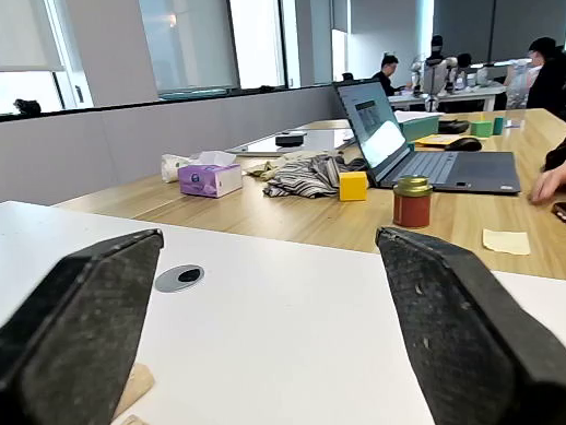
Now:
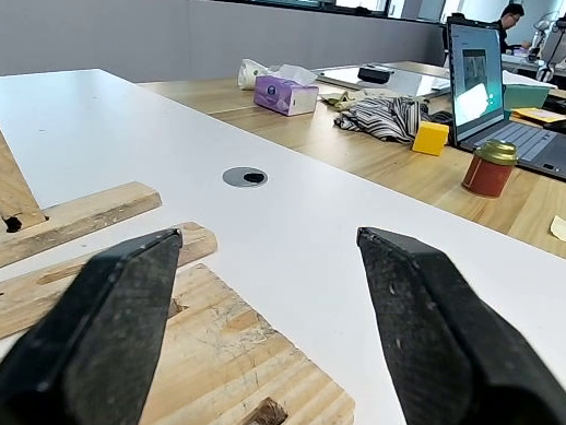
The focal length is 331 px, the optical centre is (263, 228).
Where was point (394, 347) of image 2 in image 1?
on the gripper
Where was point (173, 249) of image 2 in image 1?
on the gripper
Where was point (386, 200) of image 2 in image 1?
[328, 260]
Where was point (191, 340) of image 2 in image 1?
out of view
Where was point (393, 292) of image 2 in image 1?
on the gripper
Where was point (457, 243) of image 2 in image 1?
hidden
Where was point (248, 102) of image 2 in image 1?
[176, 193]
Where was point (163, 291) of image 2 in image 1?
on the gripper
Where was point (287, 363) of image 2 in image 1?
out of view
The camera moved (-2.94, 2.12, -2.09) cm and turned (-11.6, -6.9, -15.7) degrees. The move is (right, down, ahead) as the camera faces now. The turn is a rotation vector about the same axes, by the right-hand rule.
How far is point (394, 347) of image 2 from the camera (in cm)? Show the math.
Same point in image 1: it moves with the camera, so can't triangulate
Depth by eye ≈ 7.7 cm
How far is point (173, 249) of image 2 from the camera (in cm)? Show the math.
Same point in image 1: it moves with the camera, so can't triangulate
Depth by eye ≈ 9.6 cm
